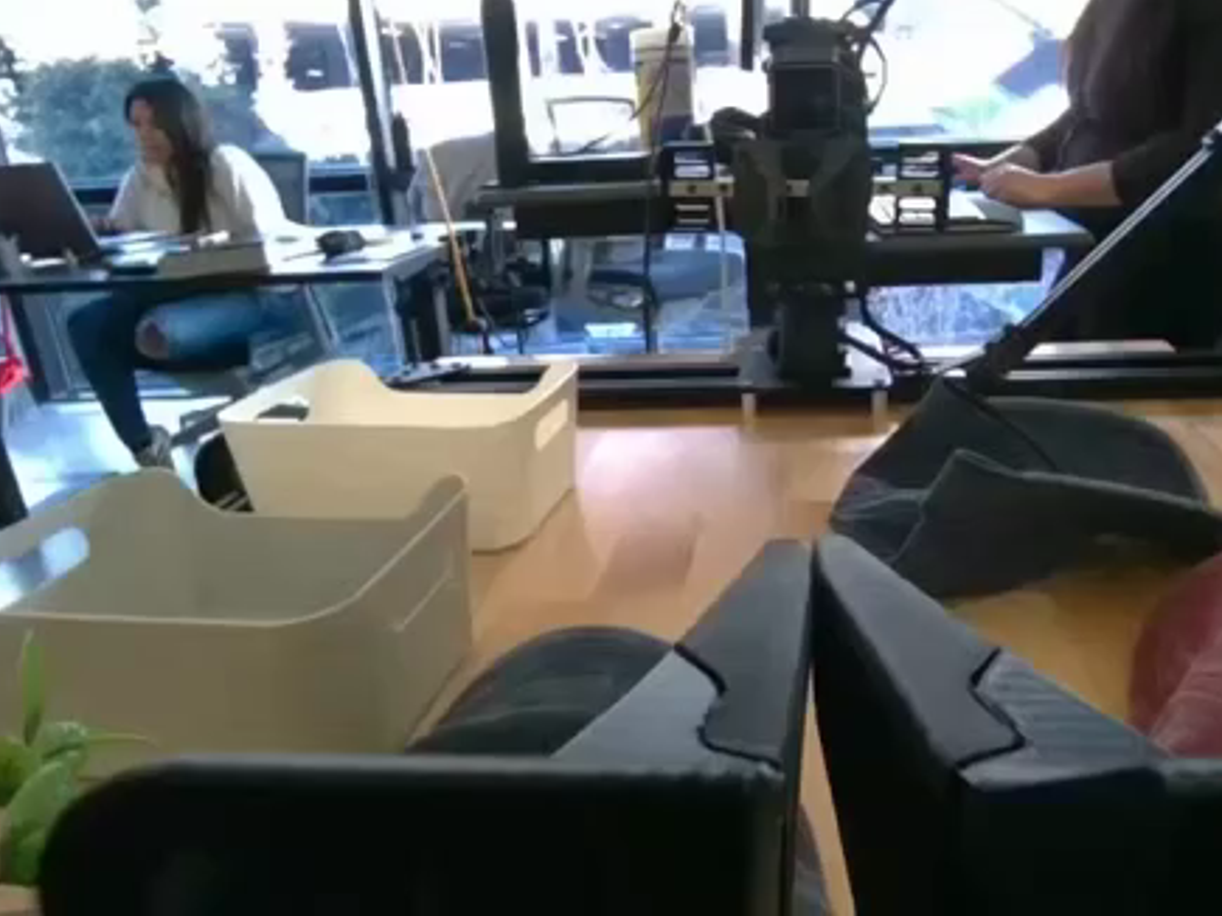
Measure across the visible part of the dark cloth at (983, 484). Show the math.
Actual size ≈ 21.6 cm
Opposite edges: (835, 508), (1182, 454)
Size in pixels = √((1182 − 835)² + (508 − 454)²) = 351 px
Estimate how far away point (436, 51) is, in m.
3.250
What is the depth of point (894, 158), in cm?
60.4
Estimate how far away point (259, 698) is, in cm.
33.0
